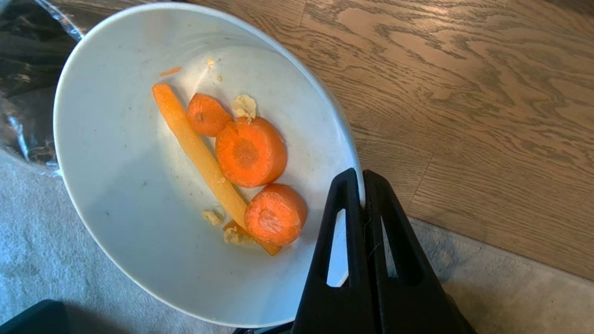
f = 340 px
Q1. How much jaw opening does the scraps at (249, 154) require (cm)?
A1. ~3.1 cm

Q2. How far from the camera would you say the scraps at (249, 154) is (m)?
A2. ~0.146 m

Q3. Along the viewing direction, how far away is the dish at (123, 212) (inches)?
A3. ~5.8 in

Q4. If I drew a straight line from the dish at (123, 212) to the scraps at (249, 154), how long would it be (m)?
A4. ~0.061 m

